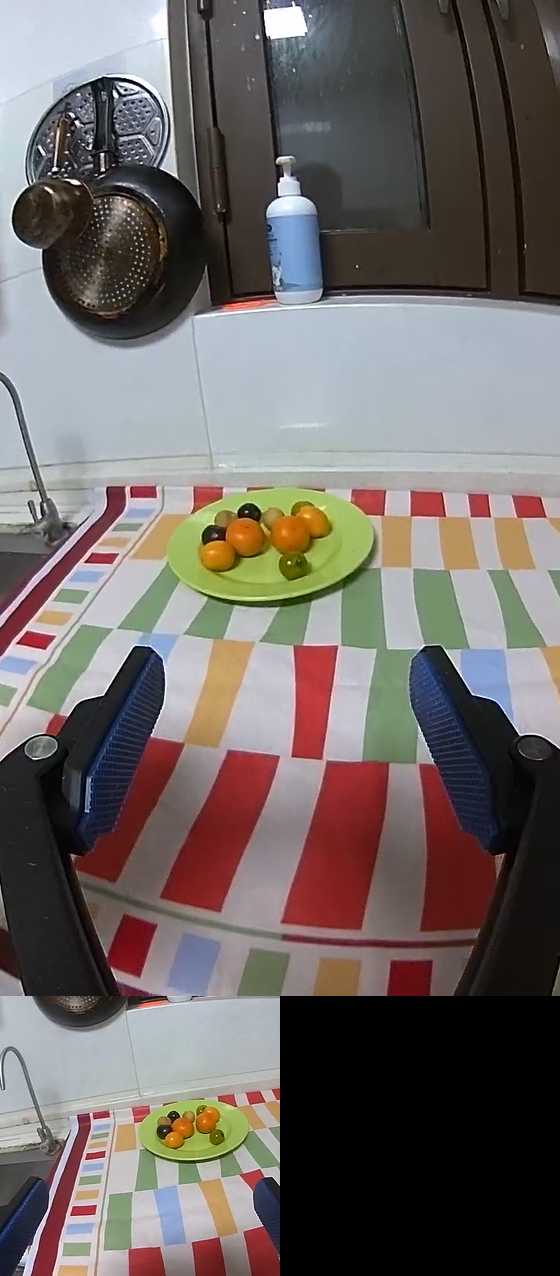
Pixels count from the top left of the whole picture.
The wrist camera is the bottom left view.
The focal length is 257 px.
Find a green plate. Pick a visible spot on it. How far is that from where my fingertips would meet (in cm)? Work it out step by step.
Where the fingertips would meet: at (150, 1174), depth ≈ 13.1 cm
Green plate: at (230, 1140), depth ≈ 45.1 cm
Ahead = object depth - fingertip depth = 45.1 - 13.1 = 32.0 cm
Right of the fingertips ≈ 14.5 cm
Down from the fingertips ≈ 2.5 cm
Distance = √(ahead² + right² + down²) = √(32.0² + 14.5² + 2.5²) = 35.2 cm
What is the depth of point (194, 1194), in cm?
36.3
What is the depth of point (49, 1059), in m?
0.564
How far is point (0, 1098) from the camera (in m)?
0.595
